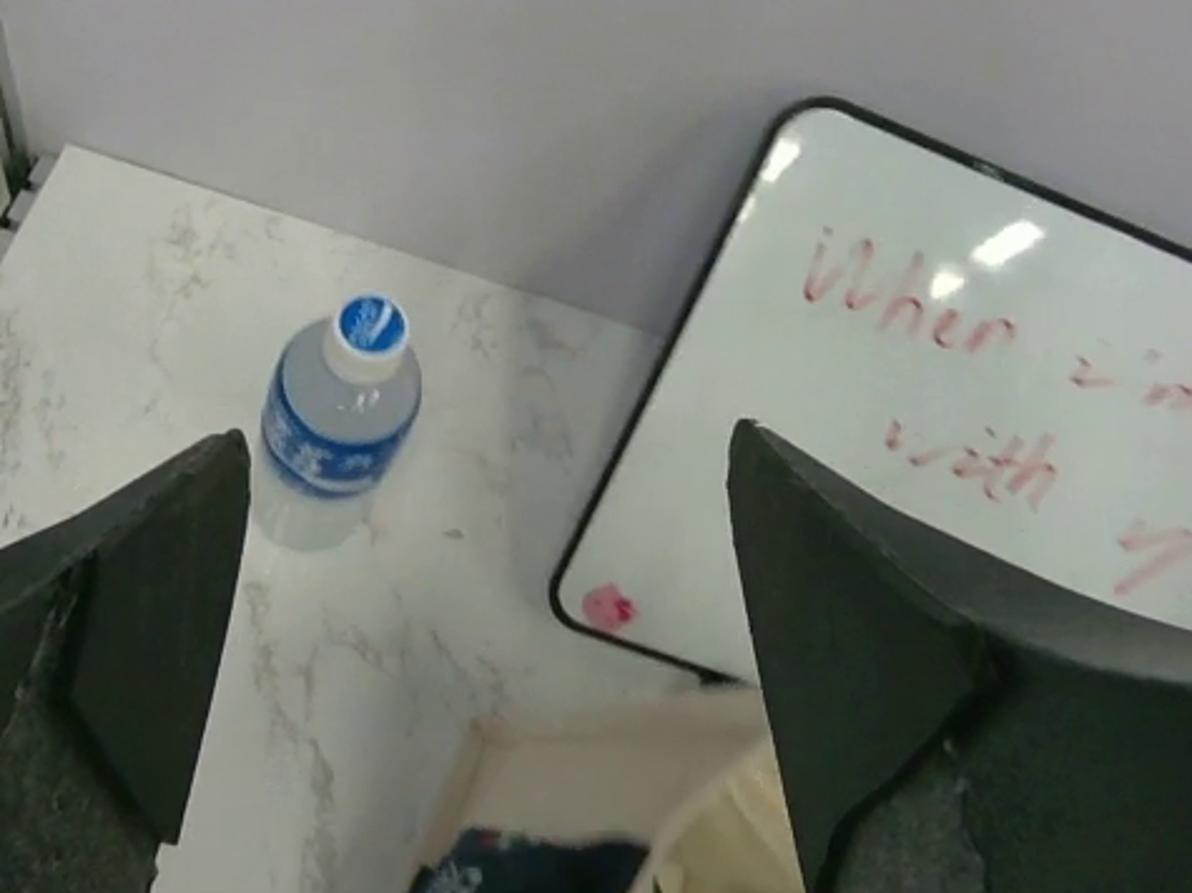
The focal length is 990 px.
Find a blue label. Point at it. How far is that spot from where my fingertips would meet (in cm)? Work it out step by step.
Where the fingertips would meet: at (484, 455), depth ≈ 14.9 cm
Blue label: at (337, 457), depth ≈ 40.2 cm
Forward = object depth − fingertip depth = 40.2 − 14.9 = 25.3 cm
Right of the fingertips ≈ -6.3 cm
Down from the fingertips ≈ 3.3 cm
Distance = √(forward² + right² + down²) = √(25.3² + (-6.3)² + 3.3²) = 26.3 cm
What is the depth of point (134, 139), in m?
0.588
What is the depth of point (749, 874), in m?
0.337
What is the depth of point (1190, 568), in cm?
50.6
